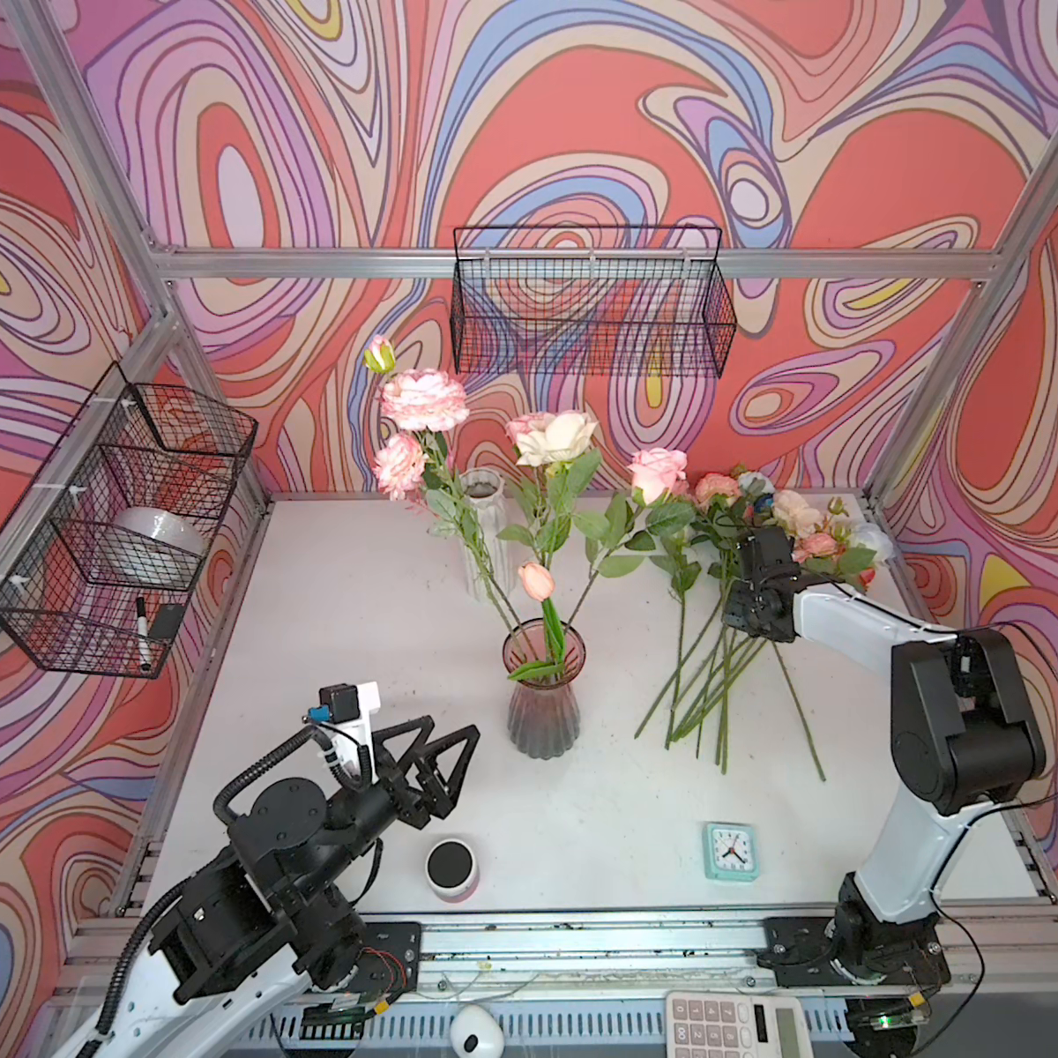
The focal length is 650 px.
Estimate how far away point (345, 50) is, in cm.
75.9
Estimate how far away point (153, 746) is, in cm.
94.1
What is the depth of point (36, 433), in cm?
71.8
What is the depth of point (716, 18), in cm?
75.4
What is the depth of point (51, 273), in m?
0.746
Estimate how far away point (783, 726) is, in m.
0.935
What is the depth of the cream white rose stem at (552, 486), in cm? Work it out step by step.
Actual span ≈ 17.4 cm
Opposite edges: (547, 561), (556, 412)
Span in the image = √((556 - 547)² + (561 - 412)²) = 149 px
Depth = focal length × actual span / span in the image = 650 × 17.4 / 149 = 75.9 cm
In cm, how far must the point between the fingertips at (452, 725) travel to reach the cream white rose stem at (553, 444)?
31.4
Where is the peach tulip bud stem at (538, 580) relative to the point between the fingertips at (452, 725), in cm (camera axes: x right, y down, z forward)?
8.9, -14.9, 5.0
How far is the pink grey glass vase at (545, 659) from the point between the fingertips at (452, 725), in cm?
16.8
